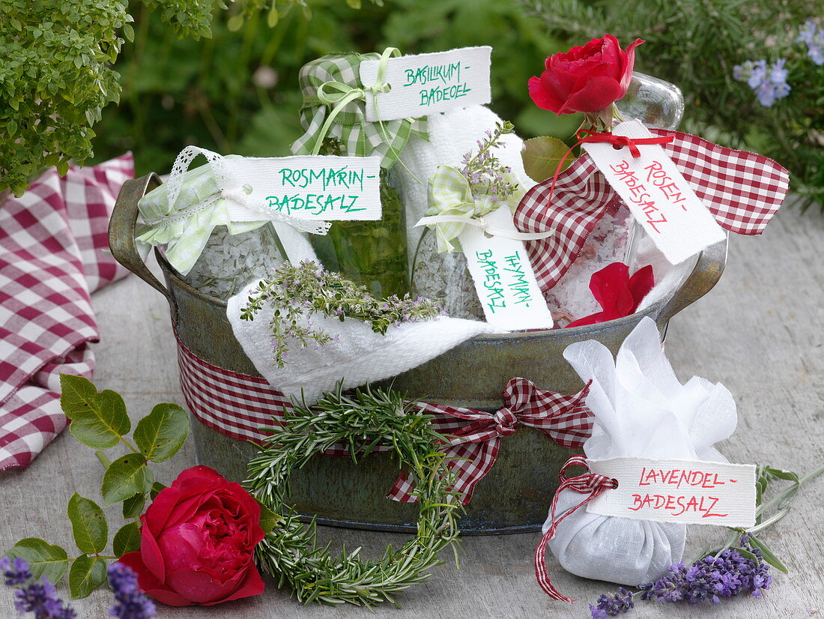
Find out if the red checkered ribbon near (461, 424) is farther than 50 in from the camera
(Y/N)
N
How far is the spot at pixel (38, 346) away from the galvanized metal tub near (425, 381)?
Estimated: 13.6 in.
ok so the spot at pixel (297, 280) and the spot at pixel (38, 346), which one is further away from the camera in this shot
The spot at pixel (38, 346), I'd say.
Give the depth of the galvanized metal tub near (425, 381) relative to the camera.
The galvanized metal tub near (425, 381) sits about 32.7 in away.
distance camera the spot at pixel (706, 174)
The depth is 34.8 in.
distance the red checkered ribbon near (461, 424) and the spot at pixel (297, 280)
5.3 in
